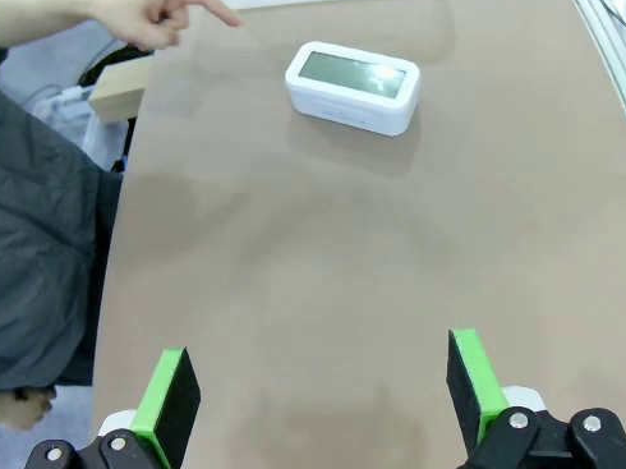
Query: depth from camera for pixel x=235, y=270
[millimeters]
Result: 447mm
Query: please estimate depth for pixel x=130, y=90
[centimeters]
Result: 148.4cm
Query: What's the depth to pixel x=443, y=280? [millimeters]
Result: 413mm
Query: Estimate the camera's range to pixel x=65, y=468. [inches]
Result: 3.3in
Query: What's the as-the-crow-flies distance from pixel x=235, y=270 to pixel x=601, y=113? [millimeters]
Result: 446mm
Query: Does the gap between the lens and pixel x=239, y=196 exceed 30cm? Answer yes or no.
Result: yes
